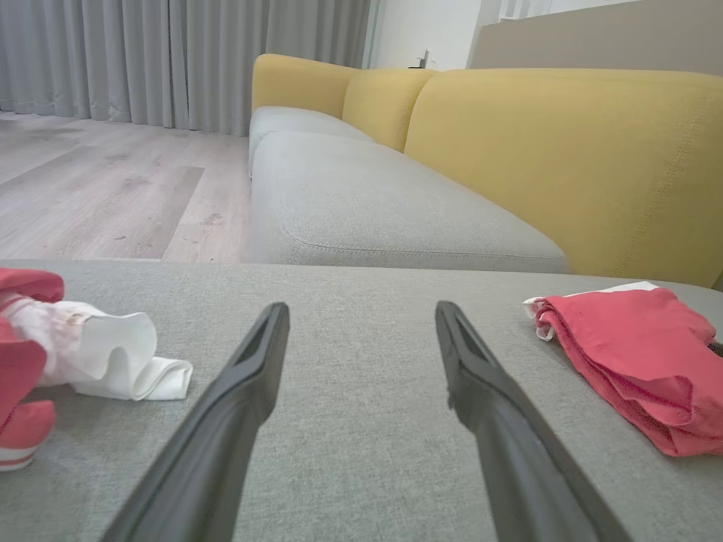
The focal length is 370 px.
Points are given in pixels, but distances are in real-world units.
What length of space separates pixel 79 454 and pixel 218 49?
354.5cm

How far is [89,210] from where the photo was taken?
1327 millimetres

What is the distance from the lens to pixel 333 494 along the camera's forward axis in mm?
154

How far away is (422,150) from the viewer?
1.416m

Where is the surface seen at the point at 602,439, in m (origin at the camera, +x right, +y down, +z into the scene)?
(0.138, 0.097, 0.203)

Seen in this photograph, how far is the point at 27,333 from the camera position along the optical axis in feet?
0.512

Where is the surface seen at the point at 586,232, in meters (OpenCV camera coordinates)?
(0.435, -0.073, 0.706)

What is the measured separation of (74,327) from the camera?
0.495 feet

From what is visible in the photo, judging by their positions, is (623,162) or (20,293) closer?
(20,293)

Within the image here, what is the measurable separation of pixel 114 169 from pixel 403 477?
7.009ft

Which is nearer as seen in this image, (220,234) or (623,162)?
(623,162)

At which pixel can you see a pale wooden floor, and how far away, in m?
[30,187], 1.437 m

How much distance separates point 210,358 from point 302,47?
3527 mm

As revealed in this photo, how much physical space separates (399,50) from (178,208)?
1.849 metres

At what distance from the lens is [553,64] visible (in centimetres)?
123.2

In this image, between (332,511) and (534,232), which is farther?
(534,232)

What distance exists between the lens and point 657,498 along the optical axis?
175mm

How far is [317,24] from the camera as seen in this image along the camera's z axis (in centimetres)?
309.5
